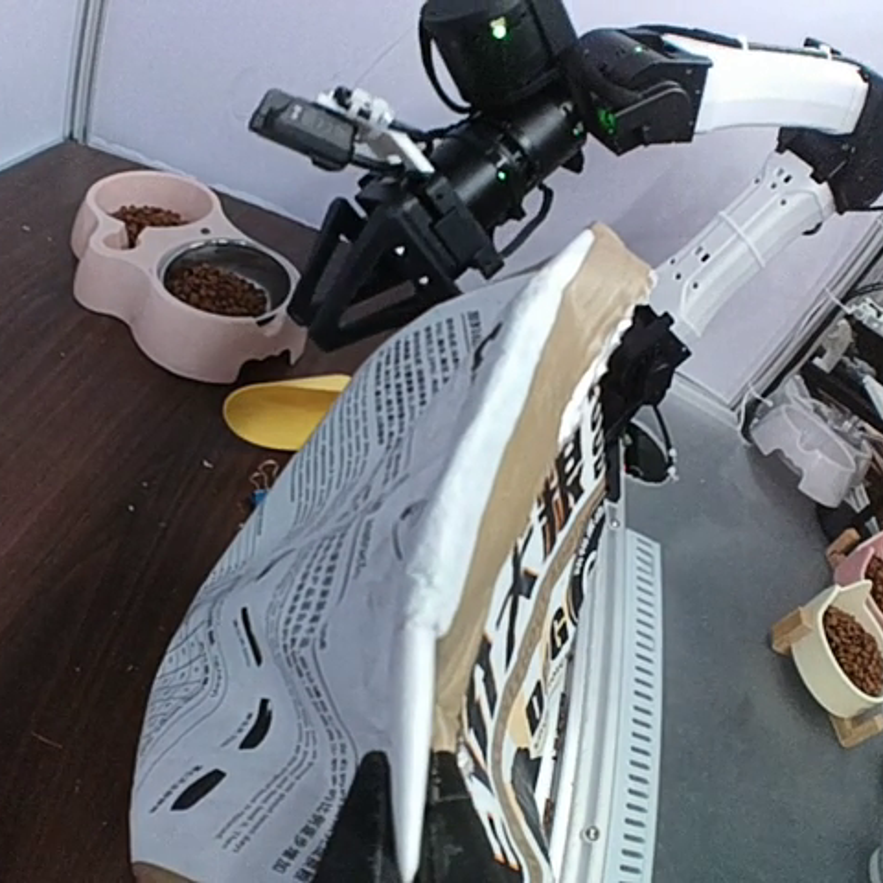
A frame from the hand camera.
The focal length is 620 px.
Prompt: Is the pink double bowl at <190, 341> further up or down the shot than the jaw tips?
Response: Up.

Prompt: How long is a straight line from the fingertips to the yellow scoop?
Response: 14.3in.

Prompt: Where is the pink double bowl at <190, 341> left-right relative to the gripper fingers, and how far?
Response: Left 6.6in.

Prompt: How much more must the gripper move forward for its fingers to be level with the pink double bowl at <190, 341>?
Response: 15.3in.

